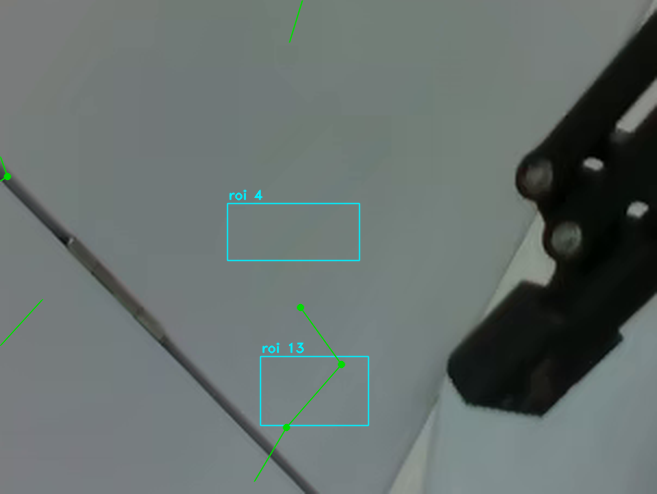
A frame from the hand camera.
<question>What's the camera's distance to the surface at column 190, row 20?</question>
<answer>approx. 0.419 meters</answer>
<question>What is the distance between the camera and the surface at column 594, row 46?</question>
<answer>approx. 0.588 meters</answer>
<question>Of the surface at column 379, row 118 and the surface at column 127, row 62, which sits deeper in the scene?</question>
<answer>the surface at column 379, row 118</answer>
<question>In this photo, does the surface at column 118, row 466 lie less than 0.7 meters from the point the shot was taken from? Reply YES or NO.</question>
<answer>YES</answer>
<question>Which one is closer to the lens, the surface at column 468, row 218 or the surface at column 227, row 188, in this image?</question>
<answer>the surface at column 227, row 188</answer>
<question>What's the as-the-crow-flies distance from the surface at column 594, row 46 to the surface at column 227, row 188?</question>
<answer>approx. 0.226 meters</answer>
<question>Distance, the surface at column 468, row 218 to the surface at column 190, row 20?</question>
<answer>approx. 0.159 meters</answer>
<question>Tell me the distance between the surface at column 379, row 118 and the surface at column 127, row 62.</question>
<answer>approx. 0.118 meters</answer>
